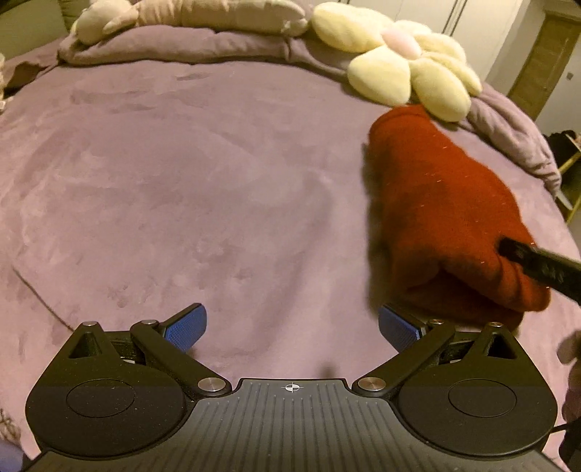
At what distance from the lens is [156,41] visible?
18.56 inches

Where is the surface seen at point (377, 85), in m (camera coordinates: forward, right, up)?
(0.519, 0.200, 0.349)

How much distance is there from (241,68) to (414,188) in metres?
0.502

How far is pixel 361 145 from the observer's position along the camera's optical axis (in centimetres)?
40.1

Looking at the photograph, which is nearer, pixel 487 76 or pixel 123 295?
pixel 123 295

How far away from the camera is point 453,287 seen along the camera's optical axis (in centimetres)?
20.6

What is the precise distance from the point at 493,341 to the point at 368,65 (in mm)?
636

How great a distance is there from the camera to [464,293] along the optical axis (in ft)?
0.688

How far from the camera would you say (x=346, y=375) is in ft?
0.595

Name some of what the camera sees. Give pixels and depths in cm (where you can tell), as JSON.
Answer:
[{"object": "red knitted garment", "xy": [442, 214], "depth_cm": 19.7}, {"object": "pale plush toy", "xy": [105, 20]}, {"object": "purple bed cover", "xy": [181, 181], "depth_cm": 27.0}, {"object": "cream flower-shaped plush cushion", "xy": [406, 58], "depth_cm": 56.2}, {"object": "rolled purple duvet", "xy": [181, 43], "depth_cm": 49.0}]

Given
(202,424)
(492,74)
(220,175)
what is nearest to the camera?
(202,424)

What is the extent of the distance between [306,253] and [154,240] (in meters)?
0.138

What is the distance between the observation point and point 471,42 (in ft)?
4.242

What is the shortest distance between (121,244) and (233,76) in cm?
44.0

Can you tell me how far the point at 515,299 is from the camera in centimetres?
19.7

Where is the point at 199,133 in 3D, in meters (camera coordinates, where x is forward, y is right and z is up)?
(0.335, -0.123, 0.145)

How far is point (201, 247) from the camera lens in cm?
22.5

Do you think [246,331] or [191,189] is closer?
[246,331]
